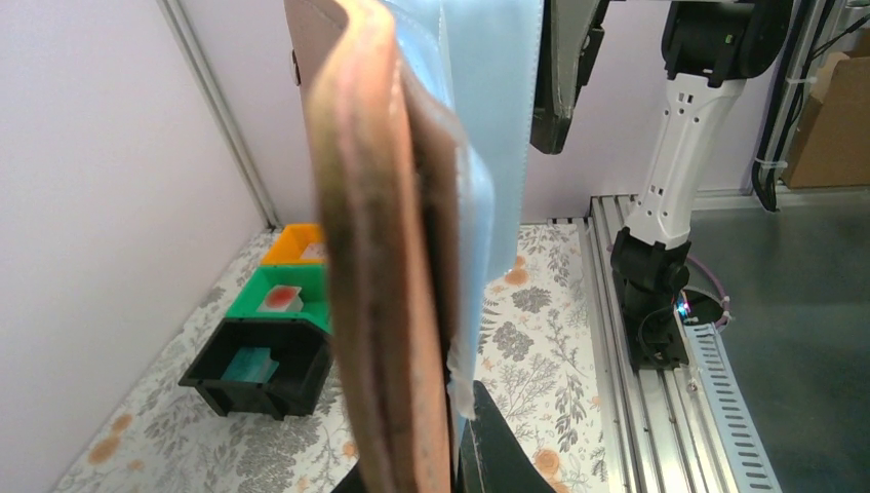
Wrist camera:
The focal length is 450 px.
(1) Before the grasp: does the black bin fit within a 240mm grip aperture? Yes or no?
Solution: Yes.
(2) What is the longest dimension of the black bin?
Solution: Approx. 188mm.
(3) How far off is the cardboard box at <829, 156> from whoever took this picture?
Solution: Approx. 758mm.
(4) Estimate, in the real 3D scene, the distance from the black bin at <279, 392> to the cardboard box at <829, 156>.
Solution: Approx. 961mm.
